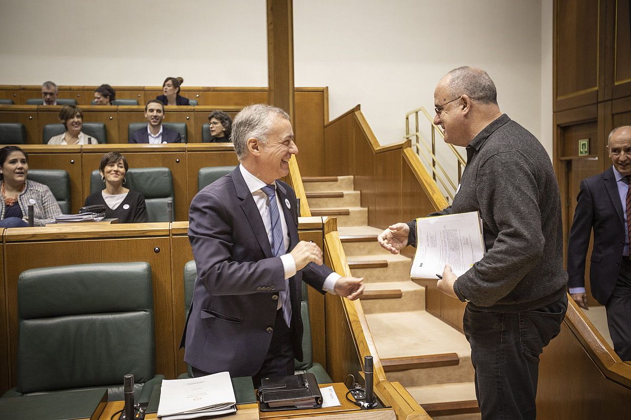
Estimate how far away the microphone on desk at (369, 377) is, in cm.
115.3
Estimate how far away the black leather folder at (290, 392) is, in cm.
117.0
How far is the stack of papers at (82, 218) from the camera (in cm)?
249.8
